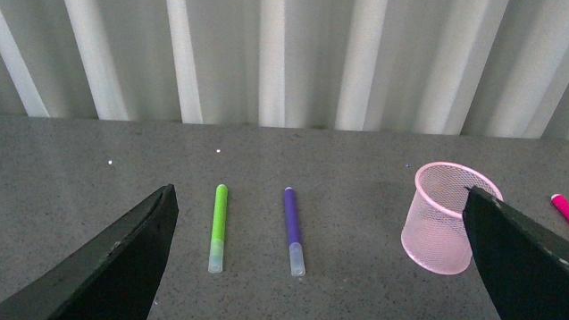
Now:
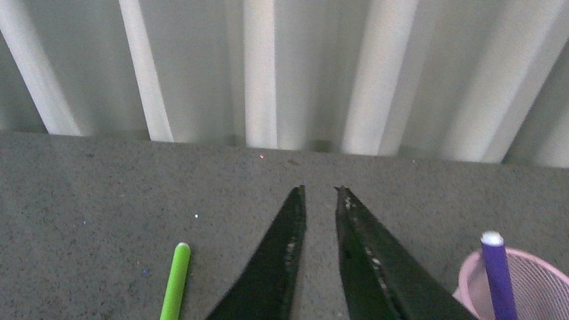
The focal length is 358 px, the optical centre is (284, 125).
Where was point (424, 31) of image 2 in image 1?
[393, 32]
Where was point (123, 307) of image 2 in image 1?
[185, 223]
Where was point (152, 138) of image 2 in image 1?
[184, 121]
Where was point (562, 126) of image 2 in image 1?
[502, 104]
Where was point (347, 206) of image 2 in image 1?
on the gripper
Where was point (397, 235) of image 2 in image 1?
[378, 180]
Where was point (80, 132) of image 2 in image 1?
[128, 118]
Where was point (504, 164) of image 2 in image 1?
[460, 134]
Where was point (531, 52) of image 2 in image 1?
[470, 45]
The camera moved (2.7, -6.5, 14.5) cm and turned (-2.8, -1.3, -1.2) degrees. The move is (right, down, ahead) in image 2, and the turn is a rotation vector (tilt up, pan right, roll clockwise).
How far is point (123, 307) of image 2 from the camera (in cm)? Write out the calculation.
Same point in image 1: (185, 223)
Lens distortion: small
With the camera's turn undone = (185, 223) rotated by (2.8, 1.3, 1.2) degrees = (193, 202)
Shift in y = 202 - 307 = -105 px
Pixels from centre = 202 - 125 = 77 px
Depth = (focal length * move down - pixels from centre * move ahead) / shift = (358 * (-6.5) - 77 * 14.5) / (-105) = (-2327 - 1116.5) / (-105) = -3443.5 / (-105) = 32.8 cm
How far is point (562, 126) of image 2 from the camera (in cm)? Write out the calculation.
Same point in image 1: (502, 104)
Lens distortion: small
With the camera's turn undone = (502, 104) rotated by (2.8, 1.3, 1.2) degrees = (515, 91)
Shift in x = 515 - 562 = -47 px
Pixels from centre = 515 - 284 = 231 px
Depth = (focal length * move right - pixels from centre * move ahead) / shift = (358 * 2.7 - 231 * 14.5) / (-47) = (966.6 - 3349.5) / (-47) = -2382.9 / (-47) = 50.7 cm
